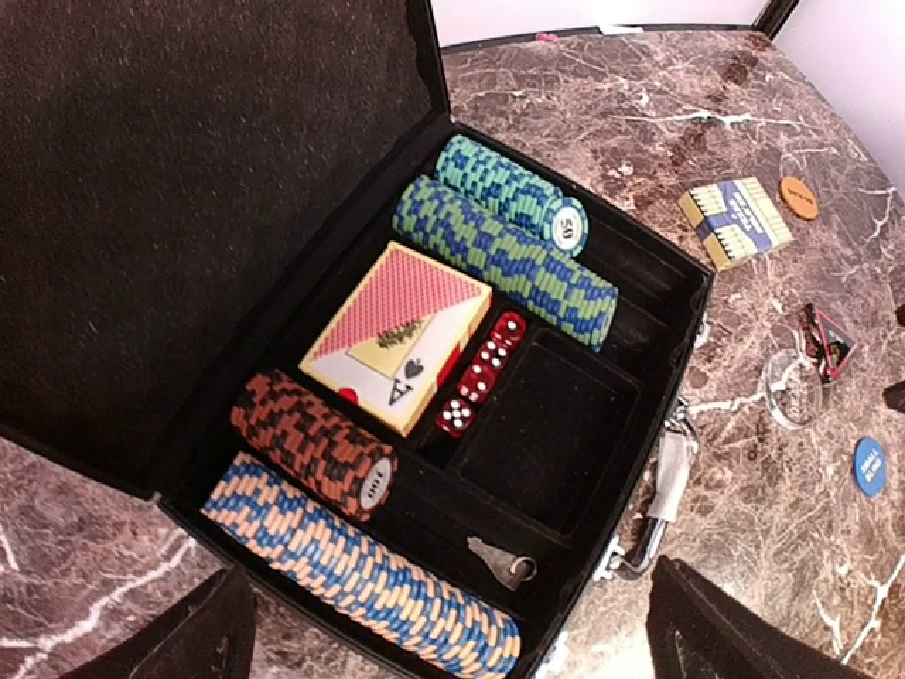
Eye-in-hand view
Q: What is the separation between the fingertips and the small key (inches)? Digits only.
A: 6
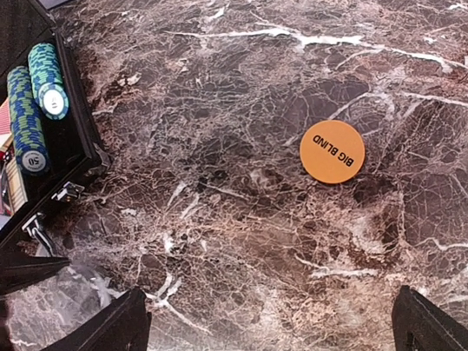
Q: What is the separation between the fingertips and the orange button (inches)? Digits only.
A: 6
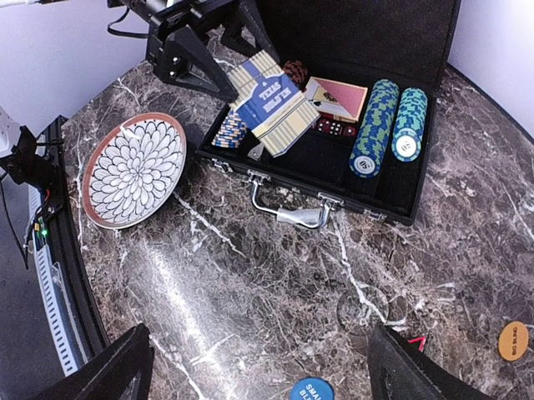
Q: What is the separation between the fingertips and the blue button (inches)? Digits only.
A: 10
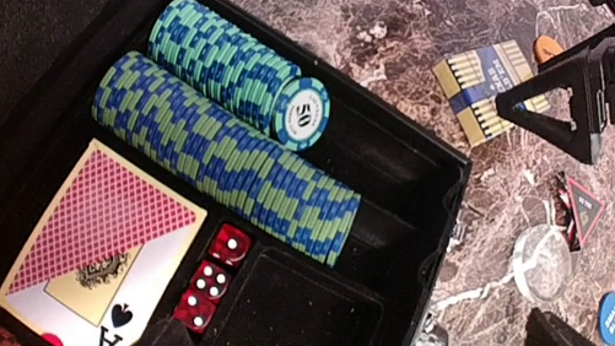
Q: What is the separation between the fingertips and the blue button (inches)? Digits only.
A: 13
